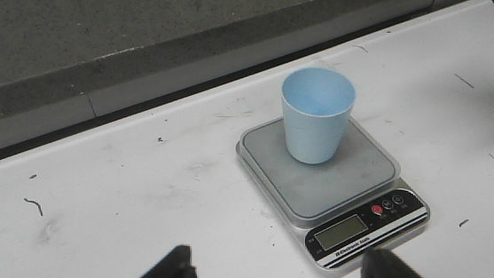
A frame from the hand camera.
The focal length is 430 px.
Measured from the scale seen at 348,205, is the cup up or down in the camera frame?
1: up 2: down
1
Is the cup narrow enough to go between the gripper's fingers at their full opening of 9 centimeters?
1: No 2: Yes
2
